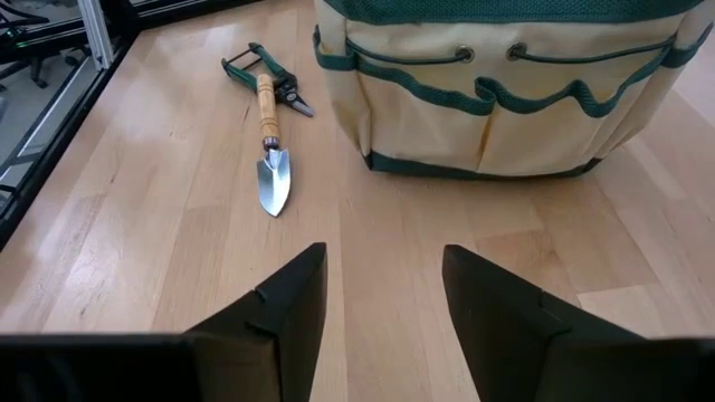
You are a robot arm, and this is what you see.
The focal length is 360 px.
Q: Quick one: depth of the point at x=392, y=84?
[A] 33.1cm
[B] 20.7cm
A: B
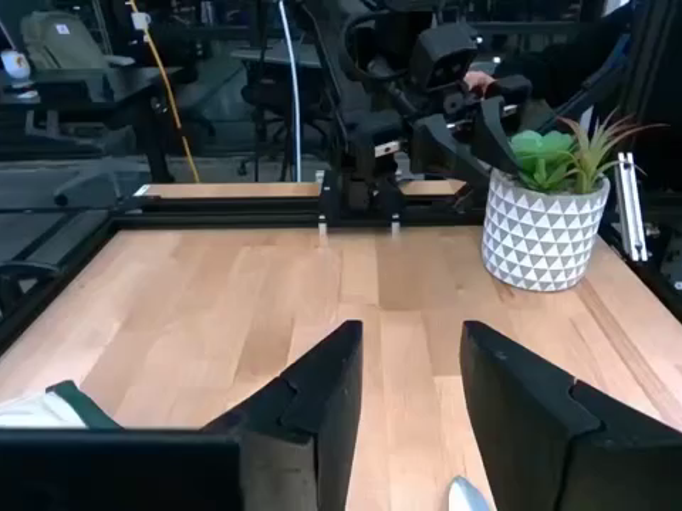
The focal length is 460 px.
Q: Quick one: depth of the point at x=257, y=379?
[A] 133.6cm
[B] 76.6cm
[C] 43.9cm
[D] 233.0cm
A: C
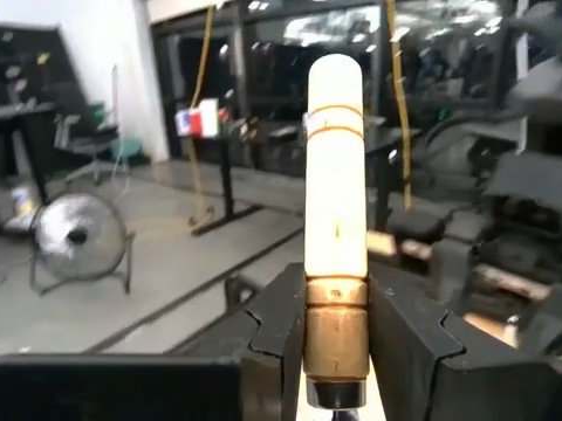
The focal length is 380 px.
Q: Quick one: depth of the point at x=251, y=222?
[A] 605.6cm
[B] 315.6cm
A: B
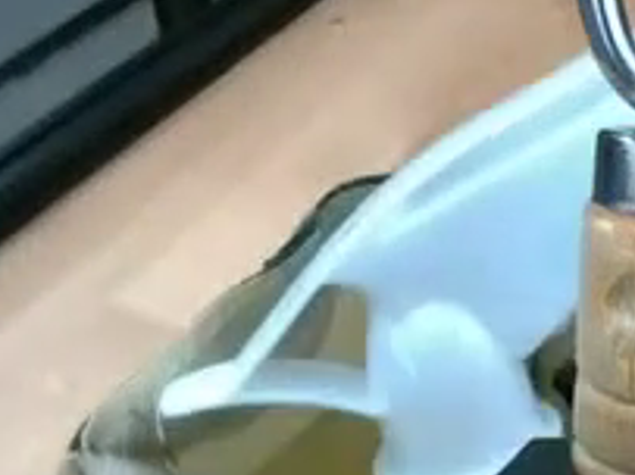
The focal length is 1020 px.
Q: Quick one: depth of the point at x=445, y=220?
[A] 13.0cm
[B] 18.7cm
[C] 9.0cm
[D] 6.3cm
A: A
